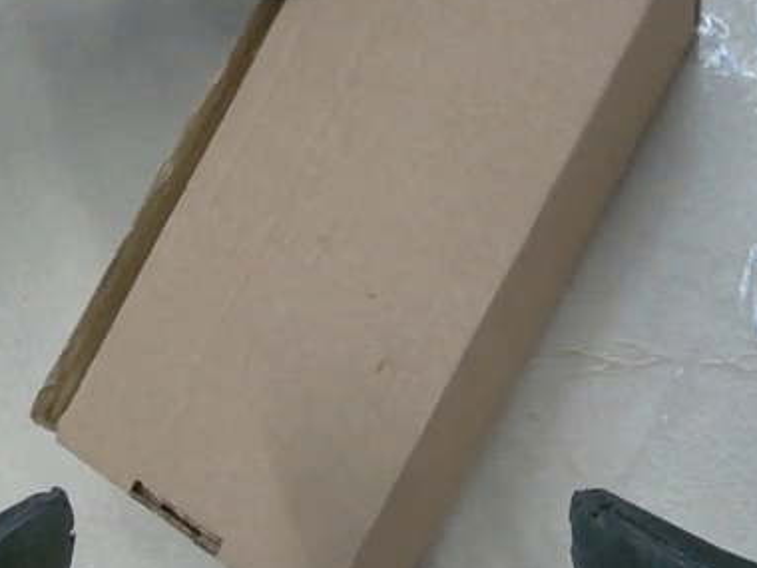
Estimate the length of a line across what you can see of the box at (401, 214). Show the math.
True size ≈ 10.7 cm
Edges: (202, 108), (559, 299)
Size in the image = √((559 - 202)² + (299 - 108)²) = 405 px
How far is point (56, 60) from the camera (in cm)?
32.9
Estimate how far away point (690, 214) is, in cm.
22.9
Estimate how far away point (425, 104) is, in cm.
20.7
